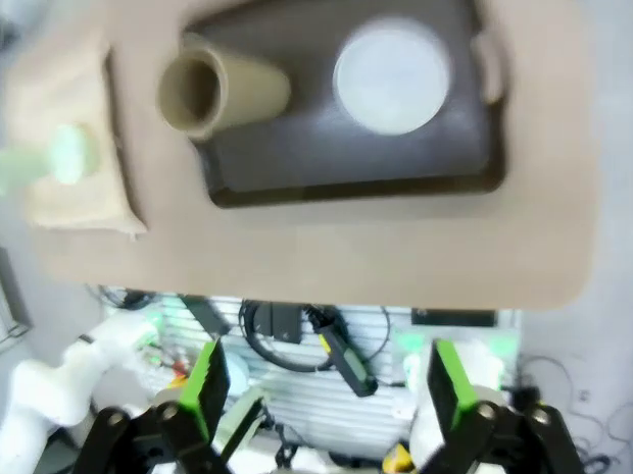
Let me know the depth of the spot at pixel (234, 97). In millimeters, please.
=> approx. 310 mm
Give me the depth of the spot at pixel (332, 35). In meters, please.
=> approx. 0.401 m
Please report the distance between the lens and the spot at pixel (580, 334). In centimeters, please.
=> approx. 100.8 cm
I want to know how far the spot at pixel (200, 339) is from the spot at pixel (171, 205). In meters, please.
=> approx. 0.432 m
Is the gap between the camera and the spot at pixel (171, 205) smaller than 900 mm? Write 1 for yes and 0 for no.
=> 1
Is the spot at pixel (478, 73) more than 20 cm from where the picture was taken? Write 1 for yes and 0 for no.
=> 1
